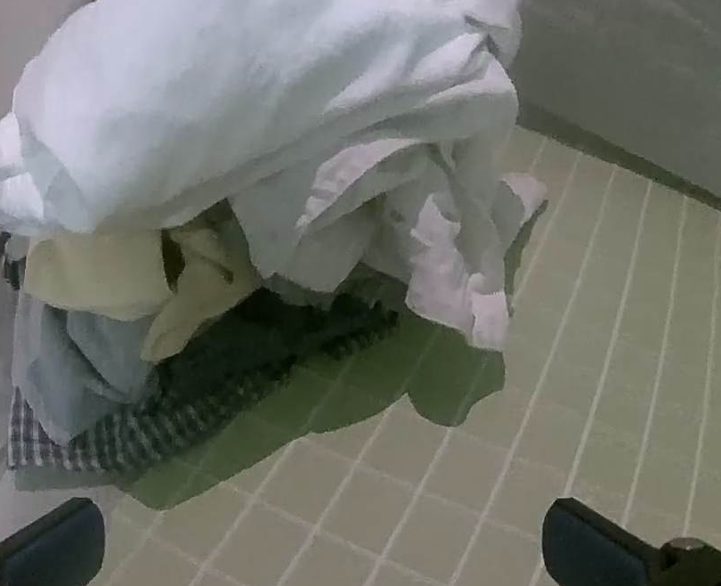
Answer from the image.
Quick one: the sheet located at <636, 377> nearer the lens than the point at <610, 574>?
No.

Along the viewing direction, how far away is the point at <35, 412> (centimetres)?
36.1 cm from the camera.

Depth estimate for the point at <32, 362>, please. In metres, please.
Somewhere near 0.381 m.

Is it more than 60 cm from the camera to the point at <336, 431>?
No.

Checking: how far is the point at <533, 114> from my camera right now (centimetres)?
Its depth is about 66.5 cm.

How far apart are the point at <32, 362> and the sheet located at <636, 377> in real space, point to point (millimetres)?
About 403 mm apart.

